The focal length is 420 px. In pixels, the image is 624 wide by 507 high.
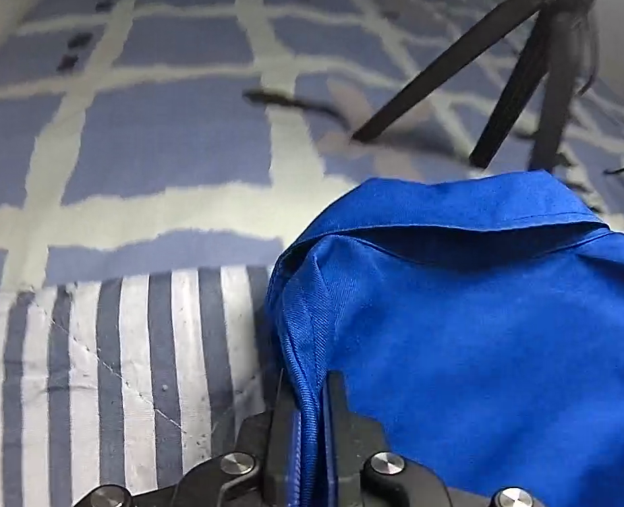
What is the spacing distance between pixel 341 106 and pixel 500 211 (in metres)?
0.169

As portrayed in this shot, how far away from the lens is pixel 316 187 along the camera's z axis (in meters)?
0.227

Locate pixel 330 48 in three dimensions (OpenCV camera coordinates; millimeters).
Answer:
(18, -191, 354)

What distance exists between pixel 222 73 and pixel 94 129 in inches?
4.36

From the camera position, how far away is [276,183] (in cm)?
22.3

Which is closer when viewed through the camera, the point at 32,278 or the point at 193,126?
the point at 32,278

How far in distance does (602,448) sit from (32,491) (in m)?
0.218

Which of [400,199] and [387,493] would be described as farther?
[400,199]

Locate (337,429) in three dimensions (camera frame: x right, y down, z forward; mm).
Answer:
(6, 38, 84)

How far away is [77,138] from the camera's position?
222 millimetres

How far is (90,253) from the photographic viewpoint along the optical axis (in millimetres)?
171

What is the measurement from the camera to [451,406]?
127mm

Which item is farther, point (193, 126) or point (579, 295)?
point (193, 126)

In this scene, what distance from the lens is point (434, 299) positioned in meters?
0.143

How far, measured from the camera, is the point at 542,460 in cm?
12.1

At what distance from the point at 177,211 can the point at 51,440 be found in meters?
0.122

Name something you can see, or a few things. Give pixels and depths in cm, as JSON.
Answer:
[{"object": "large blue jacket", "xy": [496, 349], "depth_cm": 13.8}, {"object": "striped quilt", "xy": [3, 390], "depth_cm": 11.9}, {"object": "black tripod", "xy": [529, 79], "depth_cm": 22.4}, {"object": "checked blue sheet", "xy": [171, 139], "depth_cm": 23.3}]

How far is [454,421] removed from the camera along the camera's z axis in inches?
4.90
